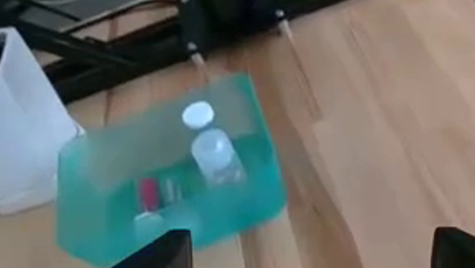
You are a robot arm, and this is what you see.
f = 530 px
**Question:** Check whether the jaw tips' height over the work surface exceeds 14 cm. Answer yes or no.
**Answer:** Yes

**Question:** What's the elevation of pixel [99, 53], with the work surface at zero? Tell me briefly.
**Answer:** It's 4.3 cm up.

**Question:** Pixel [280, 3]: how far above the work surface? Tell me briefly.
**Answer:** Its height is 1.7 cm.

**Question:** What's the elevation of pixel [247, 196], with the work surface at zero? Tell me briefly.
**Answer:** It's 3.9 cm up.

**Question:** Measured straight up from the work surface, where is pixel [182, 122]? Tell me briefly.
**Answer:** Its height is 4.8 cm.

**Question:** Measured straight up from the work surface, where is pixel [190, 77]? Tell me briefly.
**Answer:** It's 0.0 cm up.

